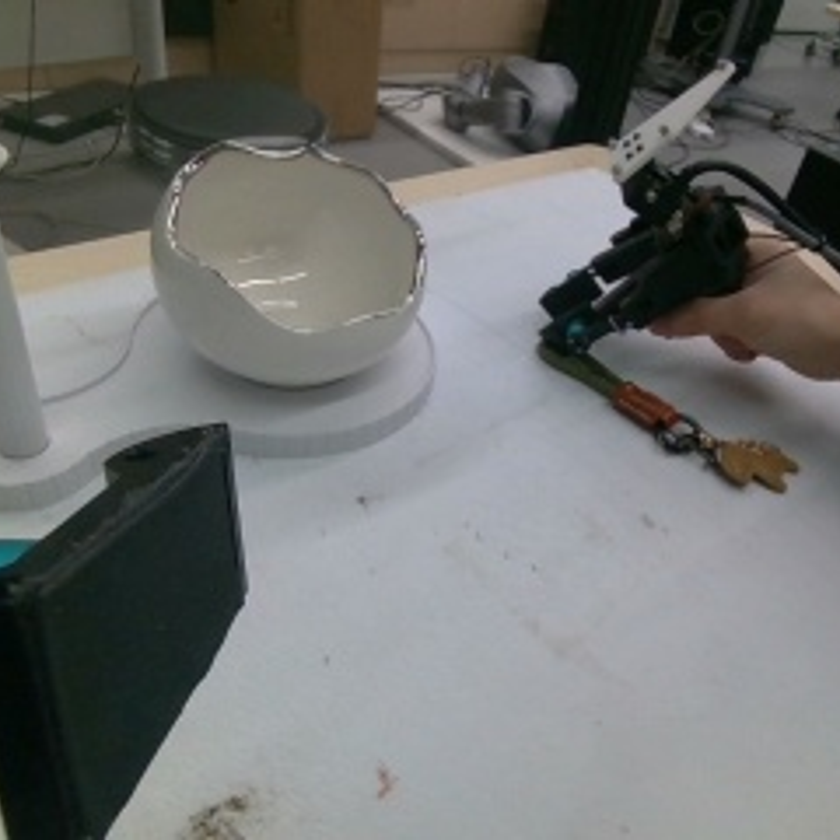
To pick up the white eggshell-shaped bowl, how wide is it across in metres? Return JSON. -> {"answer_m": 0.128}
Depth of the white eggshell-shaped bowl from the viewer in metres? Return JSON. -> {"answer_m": 0.428}
